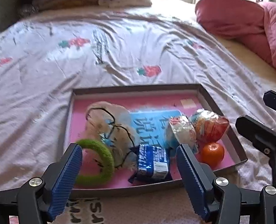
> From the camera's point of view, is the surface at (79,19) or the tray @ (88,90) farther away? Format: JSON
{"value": "surface at (79,19)"}
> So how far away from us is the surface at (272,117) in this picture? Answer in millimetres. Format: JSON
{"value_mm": 370}
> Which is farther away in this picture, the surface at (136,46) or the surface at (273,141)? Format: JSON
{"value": "surface at (136,46)"}
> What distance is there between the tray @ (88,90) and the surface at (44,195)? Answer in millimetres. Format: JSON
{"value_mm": 319}
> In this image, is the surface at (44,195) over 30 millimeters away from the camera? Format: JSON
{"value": true}
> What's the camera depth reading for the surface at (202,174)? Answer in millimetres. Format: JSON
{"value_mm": 87}
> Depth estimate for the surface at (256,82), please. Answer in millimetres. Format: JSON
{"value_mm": 494}
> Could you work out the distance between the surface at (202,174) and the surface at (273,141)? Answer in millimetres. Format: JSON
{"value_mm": 72}
